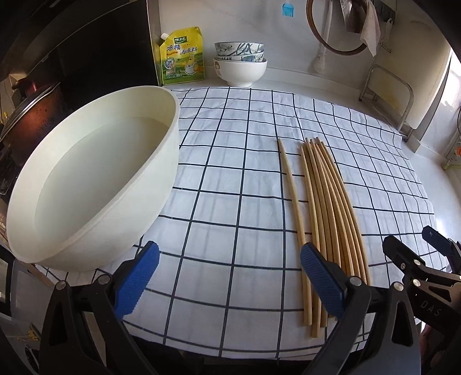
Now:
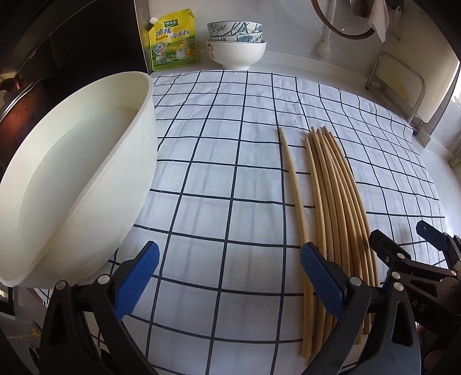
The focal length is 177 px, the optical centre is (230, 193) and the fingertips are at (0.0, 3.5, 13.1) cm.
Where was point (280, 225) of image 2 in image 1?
[280, 215]
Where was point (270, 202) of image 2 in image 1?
[271, 197]
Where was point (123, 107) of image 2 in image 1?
[142, 117]
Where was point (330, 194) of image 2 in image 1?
[320, 192]
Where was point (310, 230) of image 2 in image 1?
[304, 219]
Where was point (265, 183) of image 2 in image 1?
[267, 183]
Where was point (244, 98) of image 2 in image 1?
[248, 113]
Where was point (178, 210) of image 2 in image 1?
[197, 203]
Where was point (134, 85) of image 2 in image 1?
[155, 98]
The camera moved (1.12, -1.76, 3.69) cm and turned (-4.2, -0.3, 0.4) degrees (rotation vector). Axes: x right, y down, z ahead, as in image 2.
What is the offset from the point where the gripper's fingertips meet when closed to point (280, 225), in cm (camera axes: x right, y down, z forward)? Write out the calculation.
Same point in image 1: (280, 215)
Lens distortion: small
With the camera's turn undone = (280, 215) rotated by (4.2, 0.3, -0.4) degrees = (281, 202)
Disparity in y = 202 − 225 = -23 px
Pixels from centre = 202 − 193 = 9 px
Depth = (focal length × move down − pixels from centre × move ahead) / disparity = (177 × (-1.76) − 9 × 3.69) / (-23) = (-311.52 − 33.21) / (-23) = -344.73 / (-23) = 15.0 cm
Right of the camera ≈ 4.5 cm
Down from the camera ≈ 2.8 cm
Offset = (right, down, depth) − fingertips = (4.5, 2.8, 15.0) − (0.0, 3.5, 13.1) = (4.5, -0.7, 1.9) cm
Would the fingertips close on that exact spot? no
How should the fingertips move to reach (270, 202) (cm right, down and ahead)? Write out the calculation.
Same point in image 1: (271, 197)
Lens distortion: small
With the camera's turn undone = (271, 197) rotated by (4.2, 0.3, -0.4) degrees = (272, 184)
Disparity in y = 184 − 202 = -18 px
Pixels from centre = 184 − 193 = -9 px
Depth = (focal length × move down − pixels from centre × move ahead) / disparity = (177 × (-1.76) − (-9) × 3.69) / (-18) = (-311.52 − (-33.21)) / (-18) = -278.31 / (-18) = 15.5 cm
Right of the camera = (x − centre x) × depth / focal length = (270 − 230) × 15.5 / 177 = 3.5 cm
Down from the camera = (y − centre y) × depth / focal length = (202 − 193) × 15.5 / 177 = 0.8 cm
Offset = (right, down, depth) − fingertips = (3.5, 0.8, 15.5) − (0.0, 3.5, 13.1) = (3.5, -2.7, 2.4) cm
Would the fingertips close on that exact spot? no
